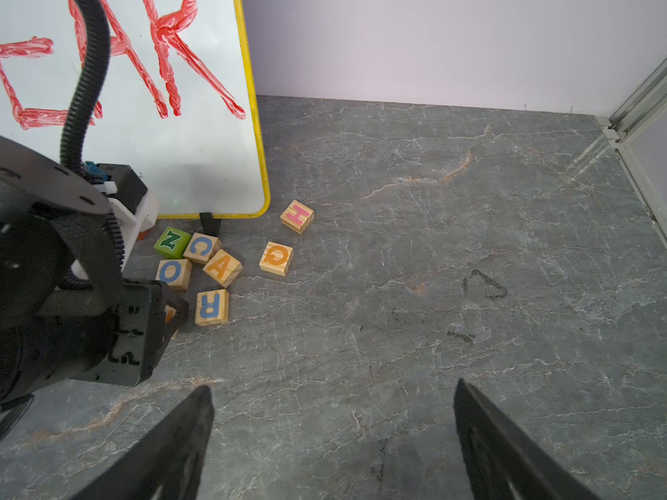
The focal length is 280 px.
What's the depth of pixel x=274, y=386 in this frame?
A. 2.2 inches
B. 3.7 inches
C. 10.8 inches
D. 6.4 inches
C. 10.8 inches
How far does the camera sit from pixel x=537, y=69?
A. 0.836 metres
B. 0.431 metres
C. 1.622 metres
B. 0.431 metres
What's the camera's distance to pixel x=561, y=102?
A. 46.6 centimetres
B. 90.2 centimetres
A. 46.6 centimetres
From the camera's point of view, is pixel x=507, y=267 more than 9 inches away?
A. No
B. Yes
B. Yes
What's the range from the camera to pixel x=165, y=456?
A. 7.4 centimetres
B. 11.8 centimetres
A. 7.4 centimetres
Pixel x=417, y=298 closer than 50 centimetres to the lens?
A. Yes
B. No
A. Yes
